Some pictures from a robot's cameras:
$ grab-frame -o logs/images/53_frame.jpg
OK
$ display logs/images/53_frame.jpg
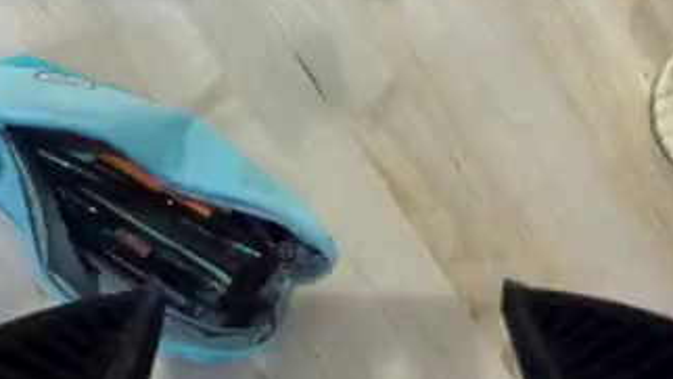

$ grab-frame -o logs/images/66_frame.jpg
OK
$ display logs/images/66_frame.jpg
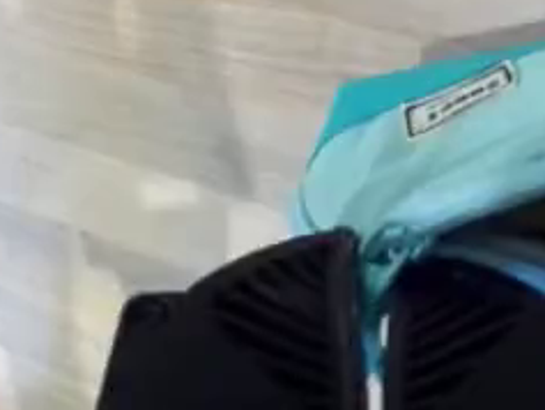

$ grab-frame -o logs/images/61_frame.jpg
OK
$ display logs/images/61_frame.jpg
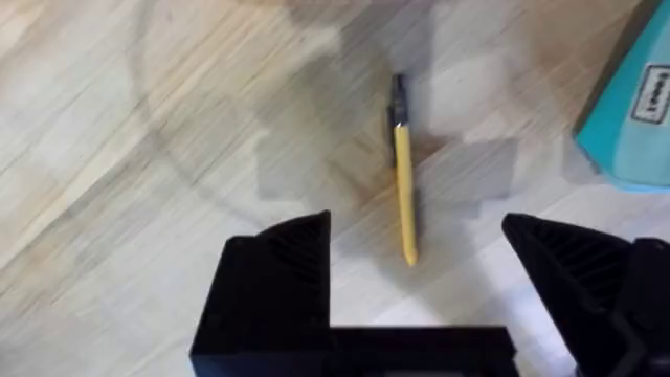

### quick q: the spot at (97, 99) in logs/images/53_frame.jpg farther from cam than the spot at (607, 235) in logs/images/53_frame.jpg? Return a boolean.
false

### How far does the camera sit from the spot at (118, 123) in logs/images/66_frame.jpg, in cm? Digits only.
40.8

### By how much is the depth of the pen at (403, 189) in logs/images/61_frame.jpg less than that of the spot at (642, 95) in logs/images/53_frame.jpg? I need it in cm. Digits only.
25.1

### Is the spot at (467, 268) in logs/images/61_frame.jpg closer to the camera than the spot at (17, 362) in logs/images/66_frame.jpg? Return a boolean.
true

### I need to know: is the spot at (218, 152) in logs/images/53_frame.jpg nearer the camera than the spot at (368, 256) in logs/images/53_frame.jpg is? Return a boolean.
true

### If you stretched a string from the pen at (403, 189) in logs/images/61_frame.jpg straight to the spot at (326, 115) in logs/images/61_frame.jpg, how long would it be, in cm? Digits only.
7.6

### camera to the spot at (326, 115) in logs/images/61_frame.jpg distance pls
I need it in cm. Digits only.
26.2

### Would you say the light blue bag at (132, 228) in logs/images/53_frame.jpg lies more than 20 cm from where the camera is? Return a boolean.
true

